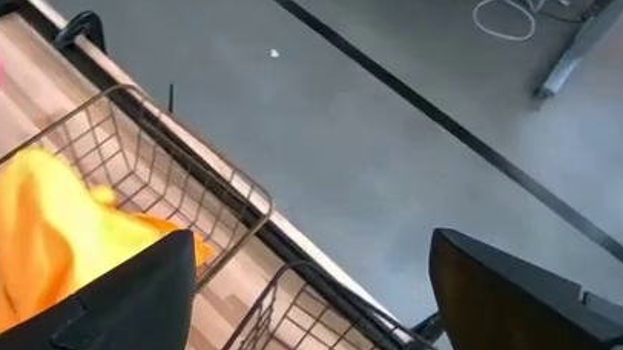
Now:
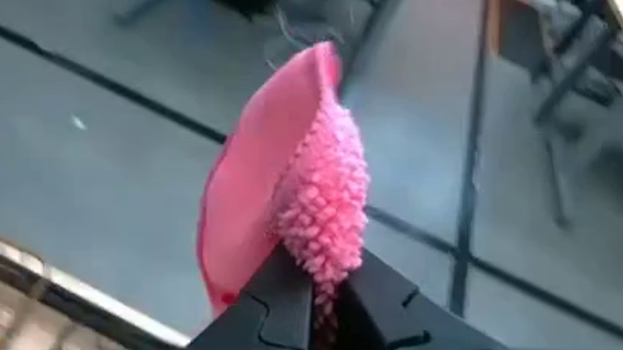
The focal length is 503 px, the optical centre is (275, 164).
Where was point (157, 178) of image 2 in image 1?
[339, 122]
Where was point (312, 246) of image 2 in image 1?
moved
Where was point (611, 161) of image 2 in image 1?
out of view
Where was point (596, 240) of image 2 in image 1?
out of view
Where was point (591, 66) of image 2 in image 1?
out of view
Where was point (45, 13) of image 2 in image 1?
out of view
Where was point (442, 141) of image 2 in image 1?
out of view
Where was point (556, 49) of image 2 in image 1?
out of view
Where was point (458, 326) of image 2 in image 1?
on the gripper
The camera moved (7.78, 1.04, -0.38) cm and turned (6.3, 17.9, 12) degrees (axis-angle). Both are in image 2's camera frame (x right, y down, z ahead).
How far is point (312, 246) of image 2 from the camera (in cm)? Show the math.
In image 1: it moved, so can't triangulate
Estimated depth ≈ 8.7 cm
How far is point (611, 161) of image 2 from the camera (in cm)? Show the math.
In image 1: out of view, so can't triangulate
Estimated depth ≈ 307.9 cm
